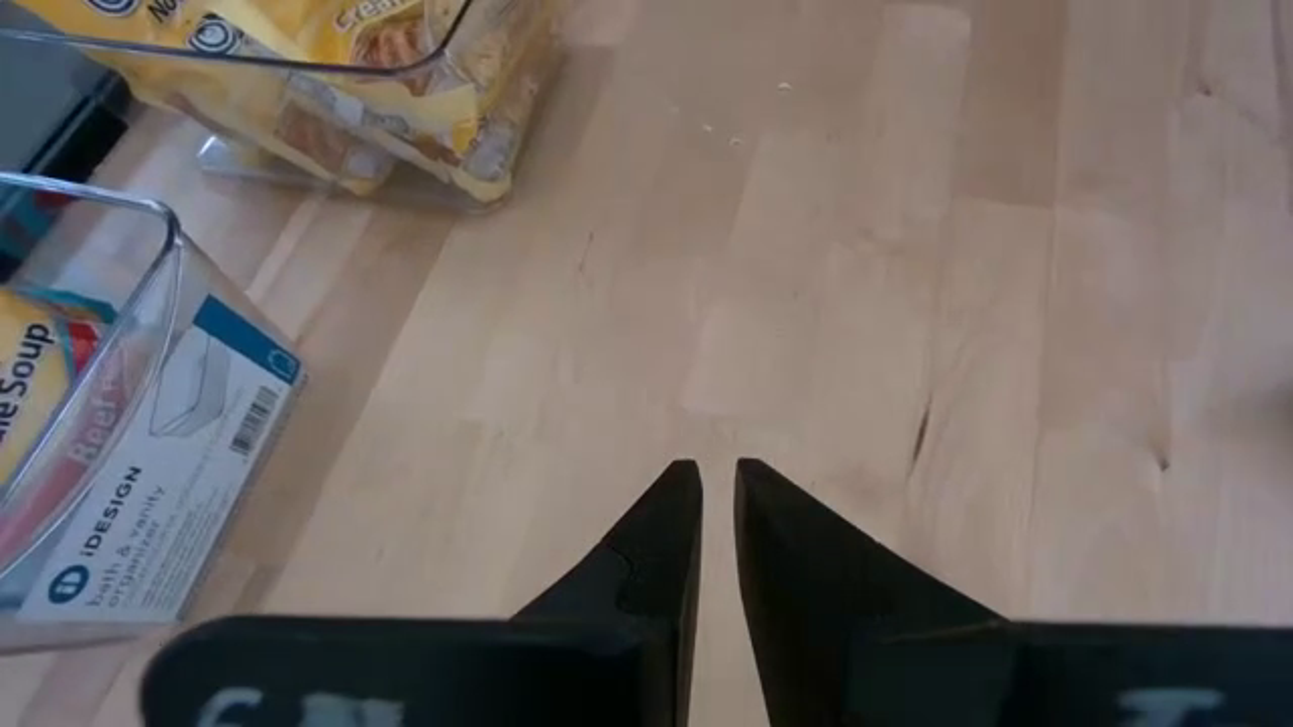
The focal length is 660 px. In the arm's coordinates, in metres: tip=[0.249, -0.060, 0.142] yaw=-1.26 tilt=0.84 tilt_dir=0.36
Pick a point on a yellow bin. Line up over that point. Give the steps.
Yellow bin: at (364, 81)
Going straight down, the gripper lands at: (706, 613)
Error right in the image ≈ -0.130 m
Error up in the image ≈ 0.193 m
Image right, in the arm's axes = (cos(yaw), sin(yaw)) = (cos(-1.26), sin(-1.26)) = (0.306, -0.952)
Image up, in the arm's axes = (-sin(yaw), cos(yaw)) = (0.952, 0.306)
Move = error right × image right + error up × image up = -0.130 × (0.306, -0.952) + 0.193 × (0.952, 0.306) = (0.144, 0.183) m
New position = tip + move = (0.249, -0.060) + (0.144, 0.183) = (0.393, 0.123) m
Length of the move = √(0.144² + 0.183²) = 0.233 m
Already lined up (within 0.02 m)? 0.233 ≥ 0.02, so no
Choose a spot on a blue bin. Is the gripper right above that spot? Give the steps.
Blue bin: at (122, 485)
Going straight down, the gripper lands at: (706, 613)
Error right in the image ≈ -0.182 m
Error up in the image ≈ 0.029 m
Image right, in the arm's axes = (cos(yaw), sin(yaw)) = (cos(-1.26), sin(-1.26)) = (0.306, -0.952)
Image up, in the arm's axes = (-sin(yaw), cos(yaw)) = (0.952, 0.306)
Move = error right × image right + error up × image up = -0.182 × (0.306, -0.952) + 0.029 × (0.952, 0.306) = (-0.028, 0.182) m
New position = tip + move = (0.249, -0.060) + (-0.028, 0.182) = (0.221, 0.122) m
Length of the move = √((-0.028)² + 0.182²) = 0.184 m
Lined up (within 0.02 m)? 0.184 ≥ 0.02, so no
